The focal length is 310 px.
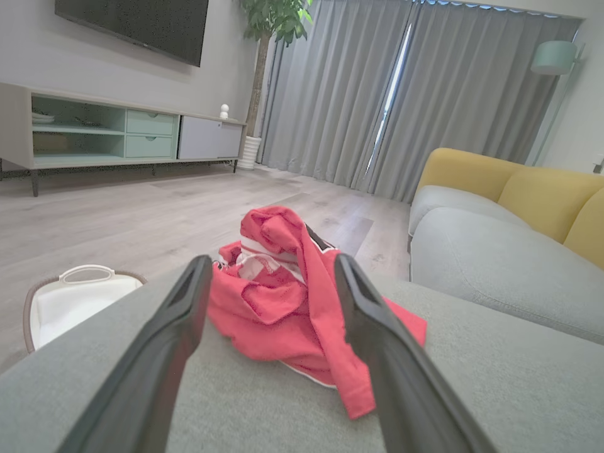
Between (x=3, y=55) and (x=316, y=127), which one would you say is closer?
(x=3, y=55)

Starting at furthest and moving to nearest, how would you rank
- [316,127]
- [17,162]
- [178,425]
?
[316,127] > [17,162] > [178,425]

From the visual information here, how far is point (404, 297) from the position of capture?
0.445m

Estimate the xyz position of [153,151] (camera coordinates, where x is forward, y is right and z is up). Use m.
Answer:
(1.989, -0.989, 0.501)

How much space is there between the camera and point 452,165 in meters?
2.695

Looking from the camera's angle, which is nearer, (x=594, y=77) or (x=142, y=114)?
(x=142, y=114)

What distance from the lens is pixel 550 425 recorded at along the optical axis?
0.263 m

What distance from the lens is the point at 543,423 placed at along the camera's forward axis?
26.5 centimetres

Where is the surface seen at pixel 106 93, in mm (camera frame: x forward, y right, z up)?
(1899, -1272, 872)

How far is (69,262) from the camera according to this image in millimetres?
961

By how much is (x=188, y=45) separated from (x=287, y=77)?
167.9 centimetres

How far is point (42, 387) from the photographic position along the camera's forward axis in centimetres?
20.8

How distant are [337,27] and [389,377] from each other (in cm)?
415.0

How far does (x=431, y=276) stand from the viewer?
917mm

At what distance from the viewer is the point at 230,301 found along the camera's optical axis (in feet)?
0.835

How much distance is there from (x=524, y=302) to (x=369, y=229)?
156.4cm

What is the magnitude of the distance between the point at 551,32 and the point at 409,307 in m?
3.898

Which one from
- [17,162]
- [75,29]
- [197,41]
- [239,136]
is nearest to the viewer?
[17,162]

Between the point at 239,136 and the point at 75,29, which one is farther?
the point at 239,136

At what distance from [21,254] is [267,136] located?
334.8 centimetres

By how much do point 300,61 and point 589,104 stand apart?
2.715 metres

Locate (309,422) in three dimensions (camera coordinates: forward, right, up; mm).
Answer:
(222, 6, -146)

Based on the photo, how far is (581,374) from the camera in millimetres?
347
